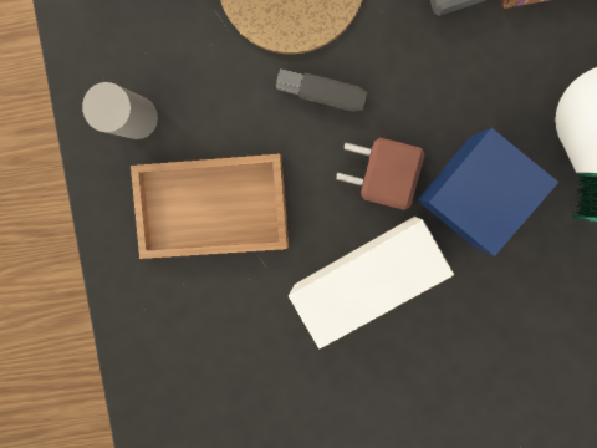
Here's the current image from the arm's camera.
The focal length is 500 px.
Along the camera's viewing axis, the tray at (x=210, y=207) is 0.321 meters out.
Along the camera's viewing axis, the cylinder at (x=120, y=111) is 0.284 meters out.
Along the camera's viewing axis, pixel (x=325, y=70) is 0.311 meters out.
Along the camera's viewing axis, the plug at (x=388, y=172) is 0.297 meters out.
Along the camera's viewing axis, pixel (x=316, y=36) is 0.306 meters out.
Along the camera's viewing axis, the block at (x=370, y=281) is 0.280 meters out.
The distance from the camera to pixel (x=459, y=344) comes out to 0.314 meters.
Pixel (x=105, y=259) has a depth from the camera of 0.334 meters.
